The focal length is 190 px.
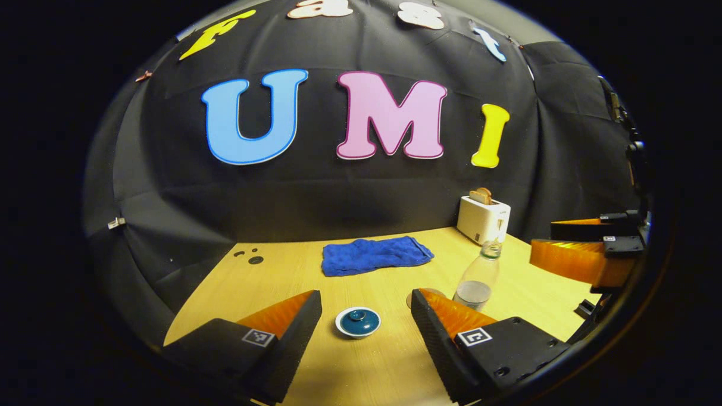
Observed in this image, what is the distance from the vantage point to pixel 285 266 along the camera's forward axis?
20.79 inches

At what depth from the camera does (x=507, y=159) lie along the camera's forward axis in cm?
61.4

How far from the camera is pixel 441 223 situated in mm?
749

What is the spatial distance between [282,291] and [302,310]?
390 mm

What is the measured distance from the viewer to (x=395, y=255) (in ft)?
1.84

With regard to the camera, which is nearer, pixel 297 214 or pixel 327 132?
pixel 327 132

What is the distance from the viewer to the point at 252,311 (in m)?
0.32

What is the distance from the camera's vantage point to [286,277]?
18.75 inches

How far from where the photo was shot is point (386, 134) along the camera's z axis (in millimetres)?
528

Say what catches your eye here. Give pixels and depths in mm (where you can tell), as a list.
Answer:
- white toaster (483, 219): 555 mm
- teacup lid (358, 322): 267 mm
- round coaster (437, 291)
- blue cloth (375, 255): 565 mm

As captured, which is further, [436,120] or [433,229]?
[433,229]

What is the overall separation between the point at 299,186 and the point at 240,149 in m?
0.23

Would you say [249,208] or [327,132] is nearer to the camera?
[327,132]

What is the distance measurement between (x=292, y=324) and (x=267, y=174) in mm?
525

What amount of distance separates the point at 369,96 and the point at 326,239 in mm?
572

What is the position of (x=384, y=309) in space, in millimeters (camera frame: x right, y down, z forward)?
(53, 265, 352)

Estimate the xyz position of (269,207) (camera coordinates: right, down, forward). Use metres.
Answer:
(-0.302, 0.016, 0.574)

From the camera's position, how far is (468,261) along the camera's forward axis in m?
0.51
